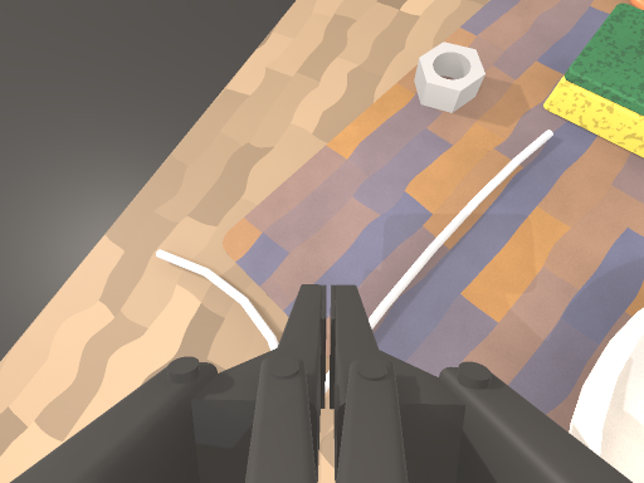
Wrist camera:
**Find the real distance, not the image one, between the spot at (186, 281) and the spot at (227, 213). Use cm. A rough figure will do. Digits only.**
4

**distance camera the spot at (6, 269)
Use cm. A rough figure will do. Digits only.**
88

**Report the depth value at the nut at (452, 68). Use cm. A rough figure will do. Digits only.**
21

